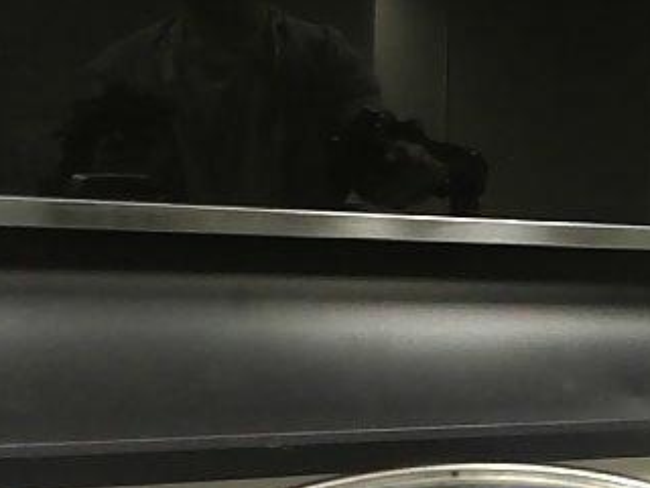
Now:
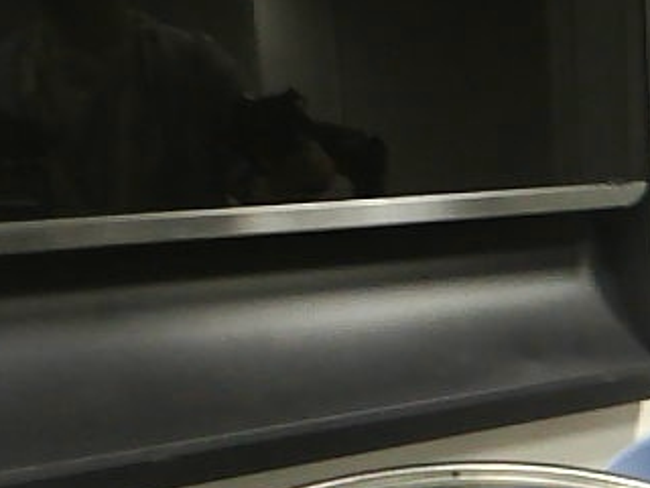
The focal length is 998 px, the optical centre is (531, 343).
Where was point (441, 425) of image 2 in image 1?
[540, 448]
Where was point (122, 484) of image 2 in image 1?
[236, 465]
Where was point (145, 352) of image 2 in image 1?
[271, 341]
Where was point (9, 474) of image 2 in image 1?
[134, 441]
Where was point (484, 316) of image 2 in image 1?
[594, 346]
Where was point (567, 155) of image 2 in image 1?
out of view
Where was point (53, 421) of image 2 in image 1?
[181, 396]
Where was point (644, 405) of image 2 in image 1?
out of view
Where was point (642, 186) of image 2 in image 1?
out of view
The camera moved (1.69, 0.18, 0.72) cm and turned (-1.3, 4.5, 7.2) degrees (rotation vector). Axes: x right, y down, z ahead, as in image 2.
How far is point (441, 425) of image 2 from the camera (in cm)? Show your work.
Same point in image 1: (540, 448)
Lens distortion: small
Corrected for the turn = (540, 448) rotated by (1.3, -4.5, -7.2) degrees = (473, 428)
Parallax in x = 473 - 441 = 32 px
Pixels from centre = 473 - 531 = -58 px
Depth = (focal length * move right - pixels from centre * move ahead) / parallax = (998 * 1.69 - (-58) * 0.72) / 32 = (1686.62 - (-41.76)) / 32 = 1728.38 / 32 = 54.0 cm
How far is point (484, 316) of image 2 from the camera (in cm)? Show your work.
Same point in image 1: (594, 346)
Lens distortion: small
Corrected for the turn = (594, 346) rotated by (1.3, -4.5, -7.2) degrees = (514, 320)
Parallax in x = 514 - 484 = 30 px
Pixels from centre = 514 - 531 = -17 px
Depth = (focal length * move right - pixels from centre * move ahead) / parallax = (998 * 1.69 - (-17) * 0.72) / 30 = (1686.62 - (-12.24)) / 30 = 1698.86 / 30 = 56.6 cm
